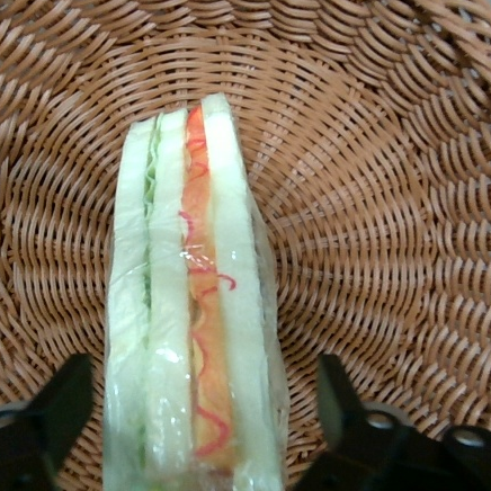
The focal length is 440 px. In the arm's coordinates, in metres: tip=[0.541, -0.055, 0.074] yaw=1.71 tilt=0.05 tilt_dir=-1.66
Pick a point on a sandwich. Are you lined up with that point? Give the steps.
Sandwich: at (195, 425)
Spot straight below the gripper: (208, 366)
Offset right in the image ≈ 0.002 m
Offset up in the image ≈ 0.006 m (measured parallel to the ground, though from here the point appears below the landing spot)
Image right, in the arm's axes = (cos(yaw), sin(yaw)) = (cos(1.71), sin(1.71)) = (-0.139, 0.990)
Image up, in the arm's axes = (-sin(yaw), cos(yaw)) = (-0.990, -0.139)
Move = offset right * image right + offset up * image up = 0.002 * (-0.139, 0.990) + 0.006 * (-0.990, -0.139) = (-0.006, 0.001) m
New position = tip + move = (0.541, -0.055) + (-0.006, 0.001) = (0.535, -0.054) m
Length of the move = sqrt((-0.006)^2 + 0.001^2) = 0.006 m
Lined up (within 0.02 m)? 0.006 < 0.02, so yes
